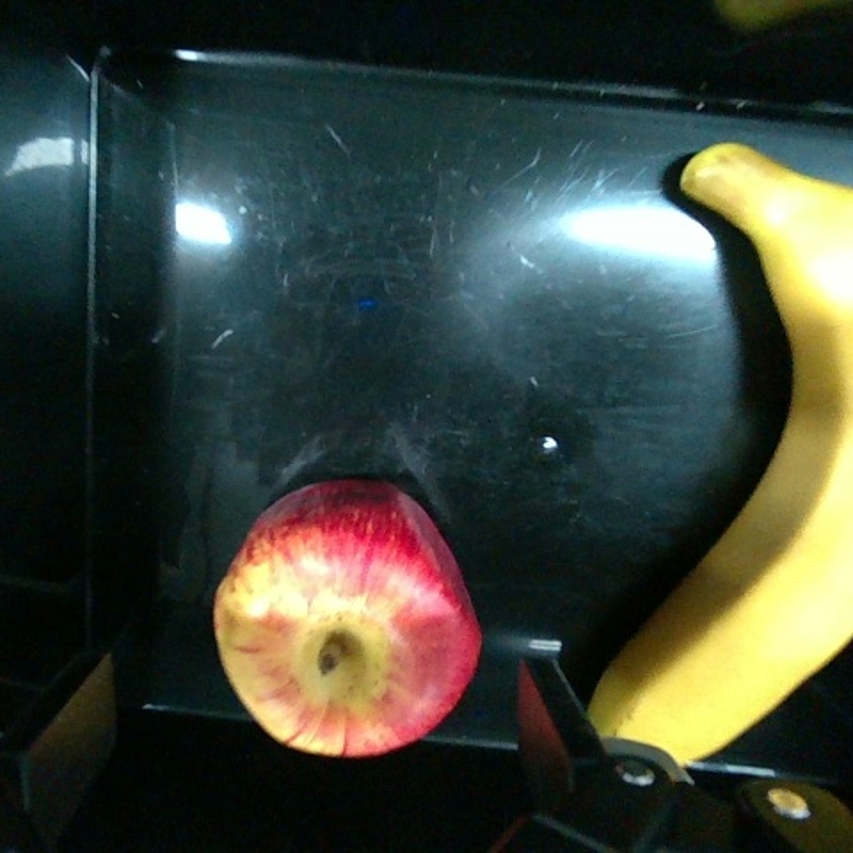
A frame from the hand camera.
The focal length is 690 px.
[INFO] the banana at x=825, y=537 L/R of the fingertips: Right
[INFO] Wrist image vertical direction from the tool axis for the banana at x=825, y=537: Up
